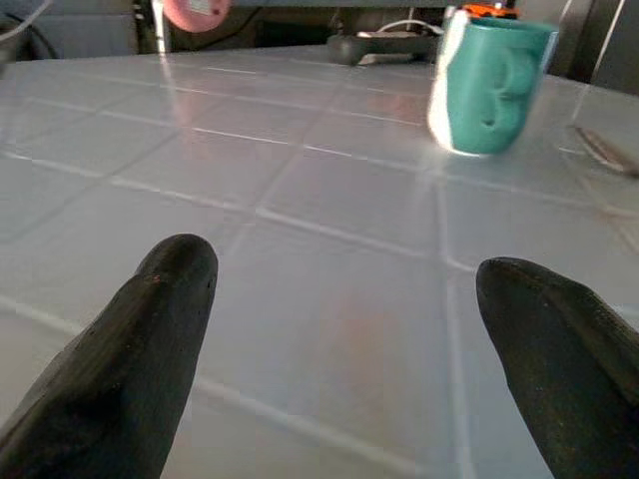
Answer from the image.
[request] The mug at (x=489, y=84) further away than pixel (x=136, y=81)? (yes/no)
[reply] No
[request] Pixel (x=171, y=208) — depth? Reply in plain English.
[reply] Its depth is about 249 mm.
[request] Which of pixel (x=465, y=461) and pixel (x=190, y=380) is at the greater distance from the camera? Reply in plain English.
[reply] It's pixel (x=465, y=461).
